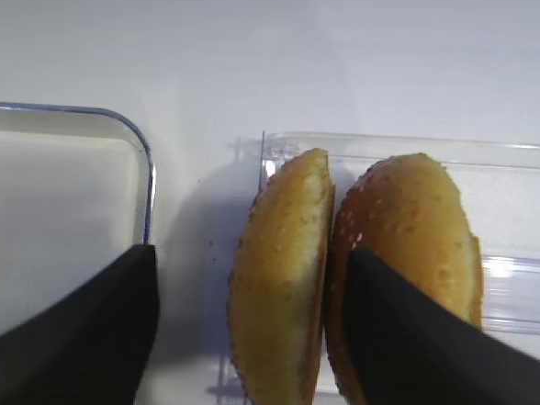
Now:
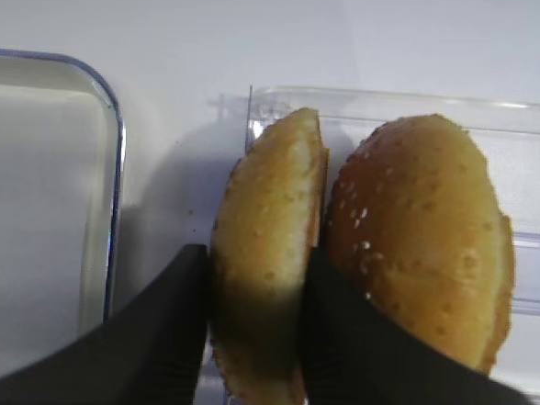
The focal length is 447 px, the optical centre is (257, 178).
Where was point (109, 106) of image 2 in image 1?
[141, 151]
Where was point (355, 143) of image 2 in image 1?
[355, 178]
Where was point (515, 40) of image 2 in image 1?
[496, 86]
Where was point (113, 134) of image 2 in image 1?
[144, 175]
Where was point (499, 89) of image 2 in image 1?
[484, 129]
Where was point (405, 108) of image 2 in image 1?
[400, 147]
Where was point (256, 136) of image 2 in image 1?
[270, 173]
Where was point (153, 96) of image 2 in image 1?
[178, 142]
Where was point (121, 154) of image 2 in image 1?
[152, 192]
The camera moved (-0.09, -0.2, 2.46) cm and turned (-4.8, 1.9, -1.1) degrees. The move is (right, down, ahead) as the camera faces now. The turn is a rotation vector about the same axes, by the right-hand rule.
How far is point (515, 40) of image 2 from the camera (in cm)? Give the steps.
Match in image 1: (496, 86)
Lens distortion: small
Without the rotation = (496, 86) rotated by (4.8, -1.9, 1.1) degrees = (484, 53)
Shift in x = 484 - 515 = -31 px
Pixels from centre = 484 - 257 = 227 px
Depth = (focal length * move right - pixels from centre * move ahead) / shift = (447 * (-0.09) - 227 * 2.46) / (-31) = (-40.23 - 558.42) / (-31) = -598.65 / (-31) = 19.3 cm
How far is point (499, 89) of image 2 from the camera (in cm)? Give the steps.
Match in image 1: (484, 129)
Lens distortion: small
Without the rotation = (484, 129) rotated by (4.8, -1.9, 1.1) degrees = (470, 96)
Shift in x = 470 - 499 = -29 px
Pixels from centre = 470 - 257 = 213 px
Depth = (focal length * move right - pixels from centre * move ahead) / shift = (447 * (-0.09) - 213 * 2.46) / (-29) = (-40.23 - 523.98) / (-29) = -564.21 / (-29) = 19.5 cm
